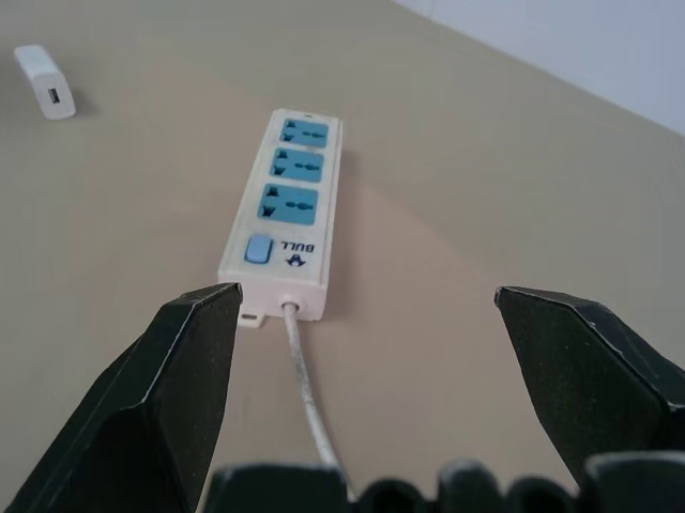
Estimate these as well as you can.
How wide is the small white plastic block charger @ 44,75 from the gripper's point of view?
2.3 centimetres

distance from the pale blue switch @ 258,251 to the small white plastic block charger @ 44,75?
23.5 centimetres

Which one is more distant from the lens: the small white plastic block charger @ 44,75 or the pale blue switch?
the small white plastic block charger

